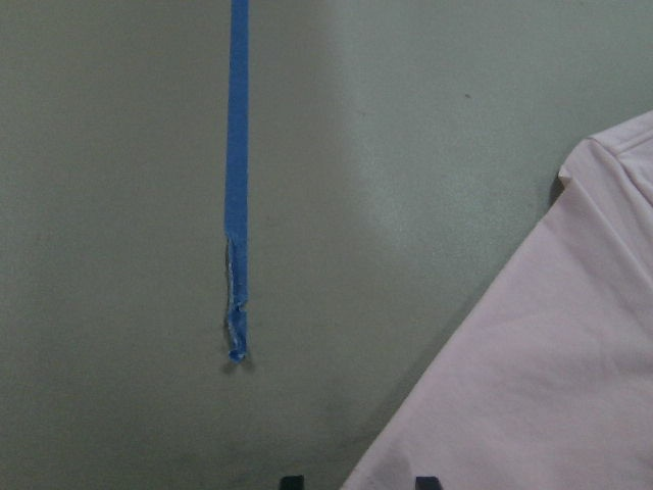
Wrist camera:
The estimated depth of the surface at (x=318, y=369) from the camera is eighteen centimetres.
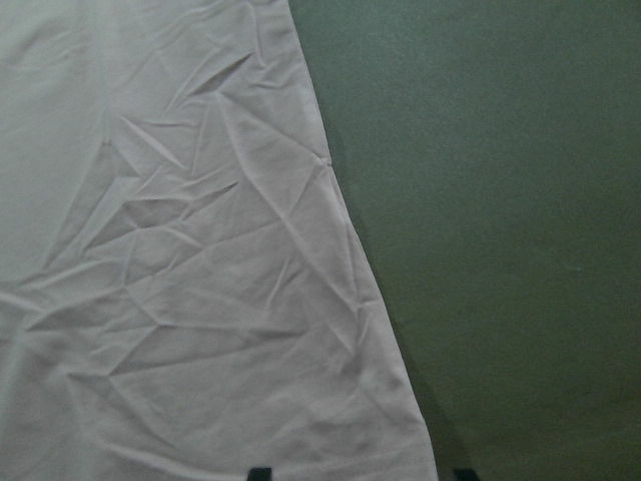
The estimated depth of the surface at (x=266, y=302) from the camera is twenty-one centimetres.
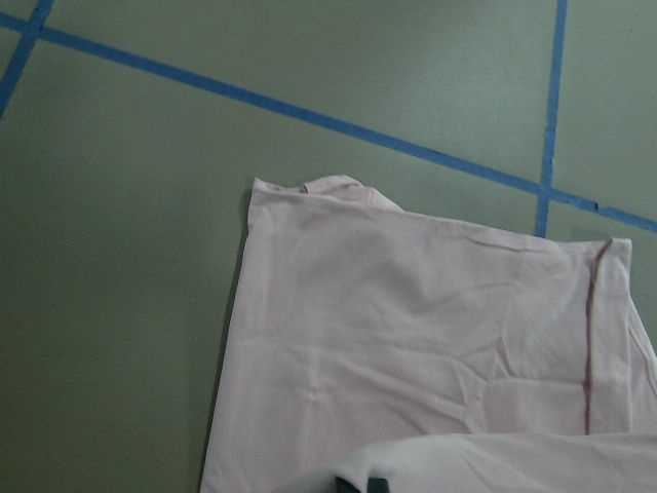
The estimated depth of the surface at (x=104, y=425) from the camera is twenty-nine centimetres.
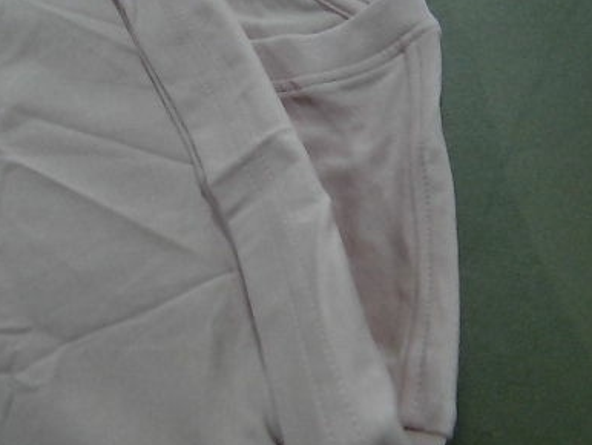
The estimated depth of the surface at (x=129, y=14) from the camera is twenty-five centimetres.
